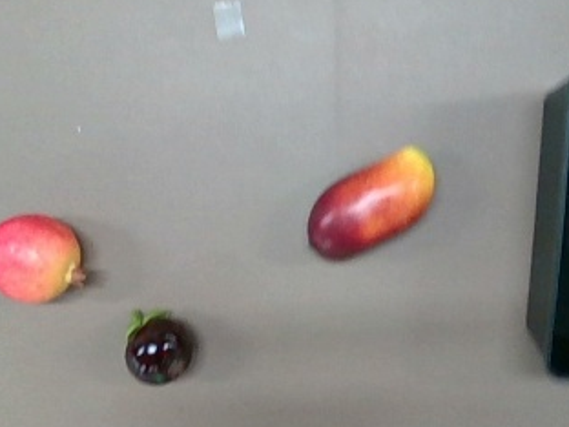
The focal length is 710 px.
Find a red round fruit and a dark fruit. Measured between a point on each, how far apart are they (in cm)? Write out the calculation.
Red round fruit: pixel (33, 260), depth ≈ 58.6 cm
Dark fruit: pixel (157, 349), depth ≈ 60.2 cm
Difference across the image ≈ 12.6 cm
Depth difference = 60.2 - 58.6 = 1.6 cm
Straight-line distance = sqrt(difference across the image^2 + depth difference^2) = sqrt(12.6^2 + 1.6^2) = 12.7 cm
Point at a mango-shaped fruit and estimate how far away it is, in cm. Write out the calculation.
Pixel: (369, 203)
Edge pixels: (308, 238), (435, 174)
Size in pixels = sqrt((435 - 308)^2 + (238 - 174)^2) = 142 px
Real size ≈ 11.8 cm
Depth = focal length * real size / size in pixels = 710 * 11.8 / 142 = 59.0 cm
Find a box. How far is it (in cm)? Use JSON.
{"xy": [549, 221], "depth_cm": 57.1}
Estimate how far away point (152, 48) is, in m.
0.62
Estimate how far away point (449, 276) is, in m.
0.64
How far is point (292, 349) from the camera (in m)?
0.65
